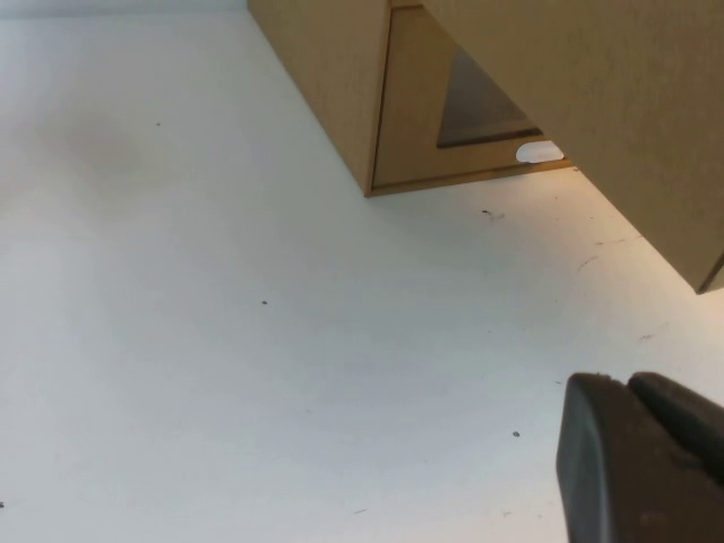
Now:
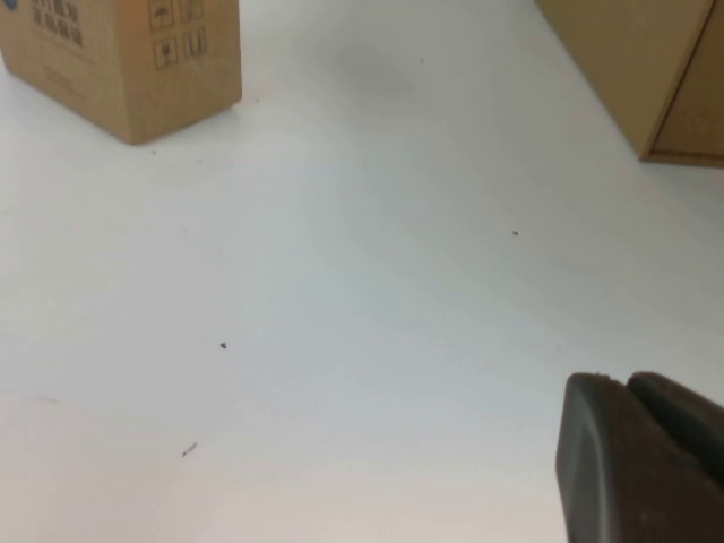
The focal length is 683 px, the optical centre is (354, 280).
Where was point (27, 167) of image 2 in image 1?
out of view
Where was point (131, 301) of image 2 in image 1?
out of view
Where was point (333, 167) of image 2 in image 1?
[93, 300]
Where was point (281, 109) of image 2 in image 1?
[32, 239]
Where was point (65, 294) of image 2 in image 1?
out of view
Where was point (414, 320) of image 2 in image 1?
[186, 456]
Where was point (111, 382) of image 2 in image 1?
out of view
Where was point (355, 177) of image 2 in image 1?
[117, 306]
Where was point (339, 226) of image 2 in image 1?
[107, 369]
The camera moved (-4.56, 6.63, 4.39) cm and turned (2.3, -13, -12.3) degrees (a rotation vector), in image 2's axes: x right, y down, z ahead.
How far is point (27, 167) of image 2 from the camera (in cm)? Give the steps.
Same point in image 1: out of view, so can't triangulate
Depth by eye ≈ 34.4 cm
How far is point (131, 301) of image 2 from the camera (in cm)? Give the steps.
Same point in image 1: out of view, so can't triangulate
Depth by eye ≈ 27.5 cm
